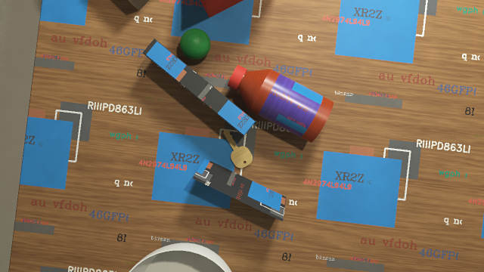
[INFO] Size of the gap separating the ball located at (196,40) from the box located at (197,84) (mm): 10
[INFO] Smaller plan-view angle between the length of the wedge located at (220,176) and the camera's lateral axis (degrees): 26
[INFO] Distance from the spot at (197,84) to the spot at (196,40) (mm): 57
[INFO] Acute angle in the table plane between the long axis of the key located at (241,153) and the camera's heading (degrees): 30
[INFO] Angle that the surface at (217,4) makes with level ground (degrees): 90
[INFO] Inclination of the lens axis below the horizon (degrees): 89
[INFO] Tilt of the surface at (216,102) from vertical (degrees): 90
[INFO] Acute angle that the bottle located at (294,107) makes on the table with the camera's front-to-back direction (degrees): 61
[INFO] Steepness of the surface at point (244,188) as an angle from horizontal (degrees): 67
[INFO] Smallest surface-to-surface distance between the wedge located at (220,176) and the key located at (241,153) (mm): 8
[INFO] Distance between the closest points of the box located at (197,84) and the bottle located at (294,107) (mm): 7
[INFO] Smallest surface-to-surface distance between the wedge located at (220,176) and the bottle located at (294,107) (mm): 82
